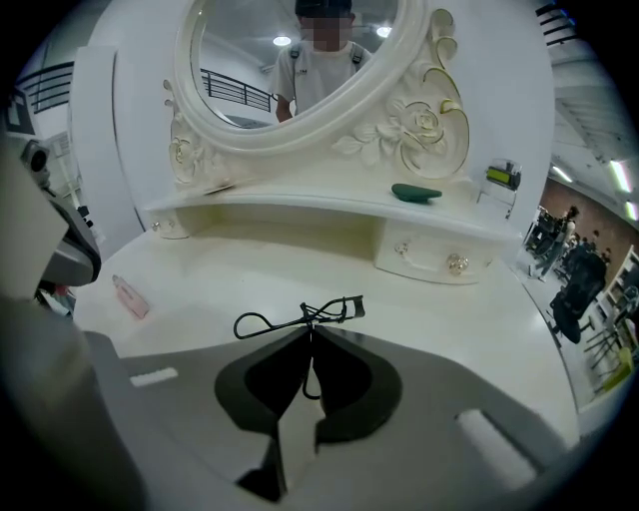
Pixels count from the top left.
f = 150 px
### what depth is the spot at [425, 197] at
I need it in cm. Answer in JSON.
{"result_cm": 12.6}

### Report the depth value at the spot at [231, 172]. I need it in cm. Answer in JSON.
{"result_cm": 27.2}

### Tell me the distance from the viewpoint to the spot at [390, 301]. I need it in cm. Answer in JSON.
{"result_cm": 14.8}

